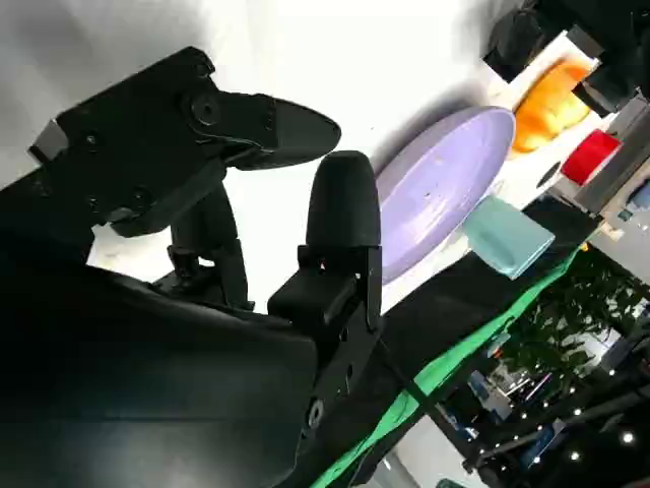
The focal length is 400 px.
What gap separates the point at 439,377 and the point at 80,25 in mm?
997

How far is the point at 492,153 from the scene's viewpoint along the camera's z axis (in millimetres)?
368

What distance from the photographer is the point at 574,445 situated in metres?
4.193

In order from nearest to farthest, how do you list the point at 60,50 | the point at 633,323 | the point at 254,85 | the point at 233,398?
the point at 233,398
the point at 60,50
the point at 254,85
the point at 633,323

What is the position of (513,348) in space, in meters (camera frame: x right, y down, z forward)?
(1.997, 1.067, 4.205)

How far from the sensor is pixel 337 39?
175mm

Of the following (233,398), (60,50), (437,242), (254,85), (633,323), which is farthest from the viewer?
(633,323)

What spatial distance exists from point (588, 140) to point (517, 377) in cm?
424.8

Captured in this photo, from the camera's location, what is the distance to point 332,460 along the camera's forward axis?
0.751 metres

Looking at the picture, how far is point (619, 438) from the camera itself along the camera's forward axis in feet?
13.045

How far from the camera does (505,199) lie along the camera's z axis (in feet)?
2.014

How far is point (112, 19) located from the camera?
0.114 m

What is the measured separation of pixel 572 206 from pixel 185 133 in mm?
1325

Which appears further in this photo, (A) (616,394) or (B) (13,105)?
(A) (616,394)

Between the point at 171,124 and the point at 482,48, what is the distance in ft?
0.841

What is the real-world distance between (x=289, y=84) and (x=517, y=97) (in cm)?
27.8

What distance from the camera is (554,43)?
0.338m

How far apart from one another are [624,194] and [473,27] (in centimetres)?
228.6

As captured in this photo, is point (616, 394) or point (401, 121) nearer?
point (401, 121)

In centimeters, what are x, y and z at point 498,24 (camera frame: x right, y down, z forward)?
(11.0, -14.3, 25.2)

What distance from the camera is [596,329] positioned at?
12.902ft

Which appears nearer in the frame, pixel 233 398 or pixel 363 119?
pixel 233 398

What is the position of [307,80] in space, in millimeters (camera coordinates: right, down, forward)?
(-8, -76, 180)
